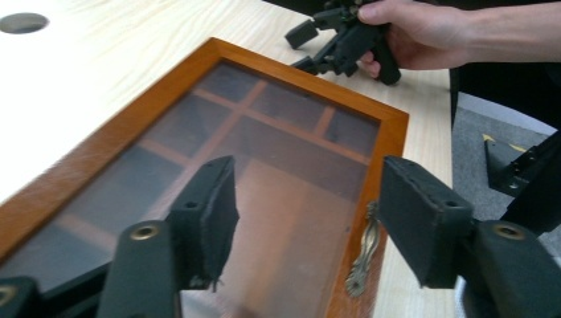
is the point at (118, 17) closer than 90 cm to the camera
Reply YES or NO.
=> YES.
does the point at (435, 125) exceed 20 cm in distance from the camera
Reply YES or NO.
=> YES.
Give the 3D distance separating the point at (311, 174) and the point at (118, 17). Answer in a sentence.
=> Between the point at (311, 174) and the point at (118, 17), the distance is 34.3 cm.
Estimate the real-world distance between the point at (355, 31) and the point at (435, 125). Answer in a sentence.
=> The vector from the point at (355, 31) to the point at (435, 125) has a length of 15.2 cm.
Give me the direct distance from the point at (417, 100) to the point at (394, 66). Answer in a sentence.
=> The distance from the point at (417, 100) to the point at (394, 66) is 5.5 cm.
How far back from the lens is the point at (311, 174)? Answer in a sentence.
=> The point at (311, 174) lies at roughly 24.6 cm from the camera.
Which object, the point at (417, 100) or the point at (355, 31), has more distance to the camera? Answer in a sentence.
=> Between the point at (355, 31) and the point at (417, 100), the one that lies farther from the camera is the point at (417, 100).
